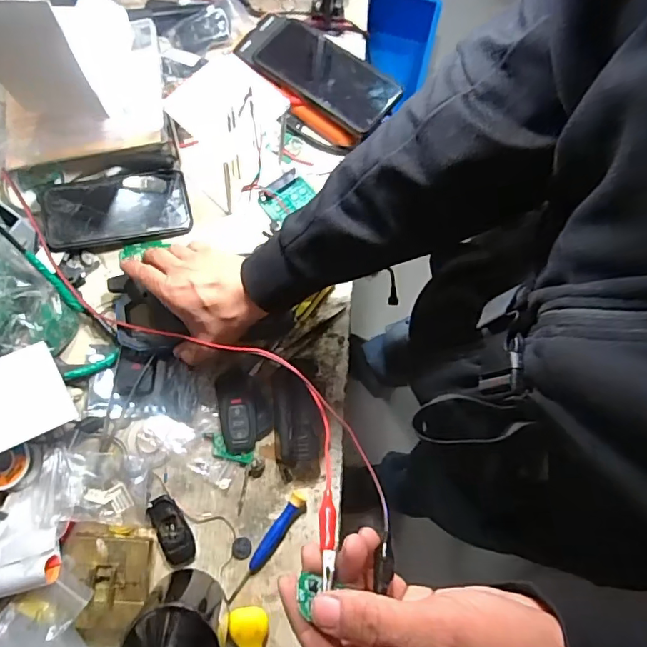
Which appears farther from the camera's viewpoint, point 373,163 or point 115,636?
point 115,636

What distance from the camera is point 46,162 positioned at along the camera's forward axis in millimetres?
509

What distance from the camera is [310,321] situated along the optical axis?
54.8 cm

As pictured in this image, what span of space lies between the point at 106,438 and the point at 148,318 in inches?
5.27

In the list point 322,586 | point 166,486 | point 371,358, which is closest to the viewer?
point 322,586

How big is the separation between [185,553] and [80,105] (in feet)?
1.488

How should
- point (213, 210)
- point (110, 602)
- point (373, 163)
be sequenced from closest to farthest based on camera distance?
point (373, 163)
point (110, 602)
point (213, 210)

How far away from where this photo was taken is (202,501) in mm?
488

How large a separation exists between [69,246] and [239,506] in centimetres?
33.0

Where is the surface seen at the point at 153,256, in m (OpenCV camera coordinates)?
(-0.170, -0.066, 0.472)

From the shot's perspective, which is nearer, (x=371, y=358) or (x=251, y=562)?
(x=251, y=562)

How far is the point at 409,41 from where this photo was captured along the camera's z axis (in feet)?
4.806

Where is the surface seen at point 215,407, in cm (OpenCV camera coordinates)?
(-11.8, 9.0, 51.2)

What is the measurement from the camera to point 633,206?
0.255 m

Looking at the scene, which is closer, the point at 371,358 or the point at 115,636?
the point at 115,636

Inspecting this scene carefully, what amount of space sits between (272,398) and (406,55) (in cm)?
129.6

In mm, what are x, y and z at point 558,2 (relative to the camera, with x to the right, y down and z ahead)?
(113, -158, 273)

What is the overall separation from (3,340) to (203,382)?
0.206 metres

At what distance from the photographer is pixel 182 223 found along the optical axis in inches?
21.46

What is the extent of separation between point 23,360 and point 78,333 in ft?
0.263

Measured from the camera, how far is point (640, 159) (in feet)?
0.789

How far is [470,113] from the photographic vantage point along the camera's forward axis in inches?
12.73

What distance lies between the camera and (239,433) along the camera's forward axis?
19.57 inches
